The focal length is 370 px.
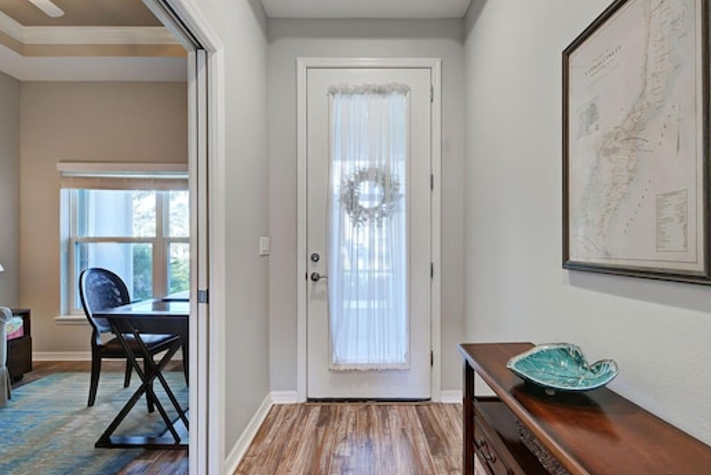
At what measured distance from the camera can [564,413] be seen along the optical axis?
0.89 meters

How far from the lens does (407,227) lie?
8.80ft

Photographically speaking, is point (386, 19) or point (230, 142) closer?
point (230, 142)

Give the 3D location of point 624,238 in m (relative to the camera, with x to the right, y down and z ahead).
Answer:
(0.76, 0.00, 1.03)

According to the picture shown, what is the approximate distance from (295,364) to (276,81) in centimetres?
205

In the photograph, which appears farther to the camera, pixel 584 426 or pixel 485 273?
pixel 485 273

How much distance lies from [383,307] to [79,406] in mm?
2274

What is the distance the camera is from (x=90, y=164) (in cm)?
371

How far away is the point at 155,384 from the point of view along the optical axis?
311 cm

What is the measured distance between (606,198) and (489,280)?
1117mm

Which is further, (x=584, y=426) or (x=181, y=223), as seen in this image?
(x=181, y=223)

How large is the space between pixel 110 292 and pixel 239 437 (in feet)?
5.24

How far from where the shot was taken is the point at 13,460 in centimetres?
204

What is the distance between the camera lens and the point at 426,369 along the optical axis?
2701 millimetres

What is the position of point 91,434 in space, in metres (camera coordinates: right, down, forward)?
(-1.60, 1.20, 2.31)

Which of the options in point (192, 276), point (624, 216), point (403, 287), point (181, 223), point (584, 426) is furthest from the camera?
point (181, 223)

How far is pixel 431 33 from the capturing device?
272 centimetres

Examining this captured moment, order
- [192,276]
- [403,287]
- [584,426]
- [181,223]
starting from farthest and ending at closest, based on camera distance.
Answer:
[181,223], [403,287], [192,276], [584,426]

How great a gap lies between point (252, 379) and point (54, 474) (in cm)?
102

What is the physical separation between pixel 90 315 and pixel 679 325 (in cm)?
295

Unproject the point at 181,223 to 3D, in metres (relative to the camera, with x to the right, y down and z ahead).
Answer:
(-1.77, -0.14, 3.85)

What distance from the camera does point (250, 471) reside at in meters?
1.91

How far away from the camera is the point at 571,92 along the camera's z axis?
51.4 inches
